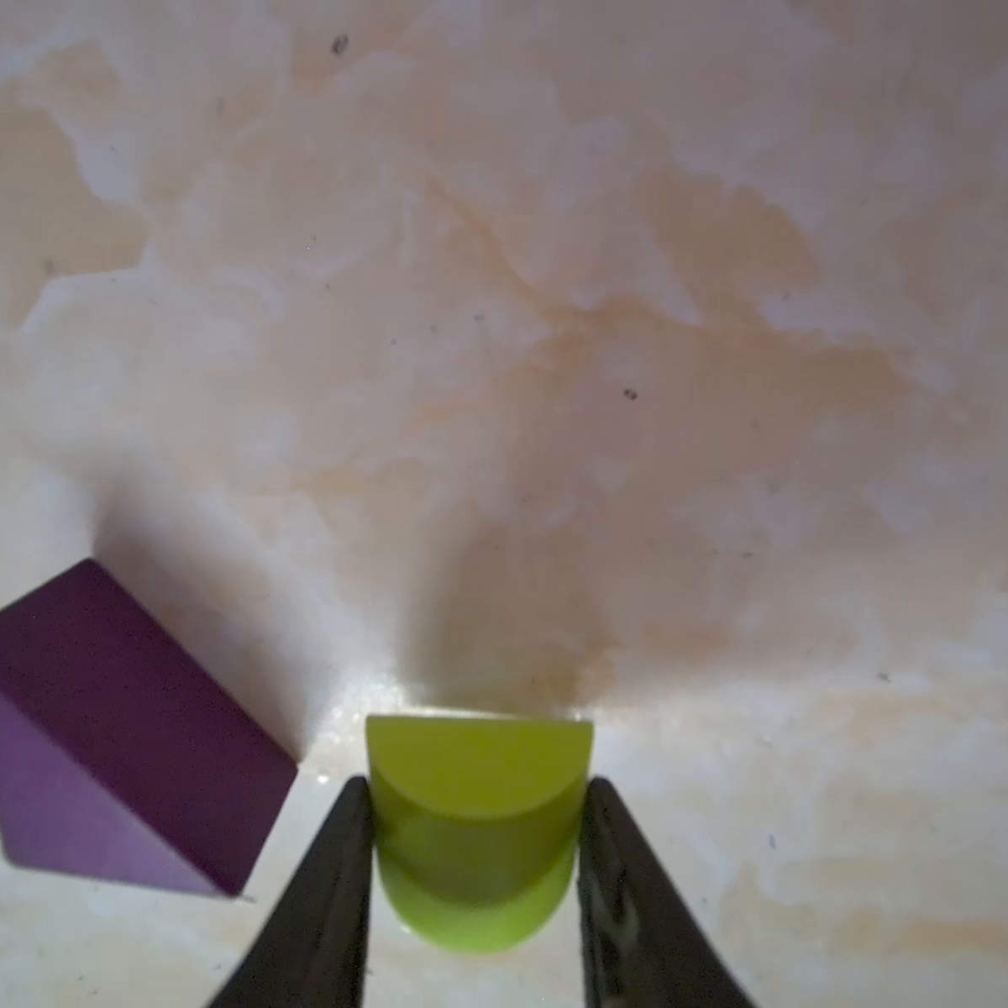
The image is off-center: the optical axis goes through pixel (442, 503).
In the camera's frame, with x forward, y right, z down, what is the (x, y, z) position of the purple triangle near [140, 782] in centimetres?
(9.0, -5.0, 4.2)
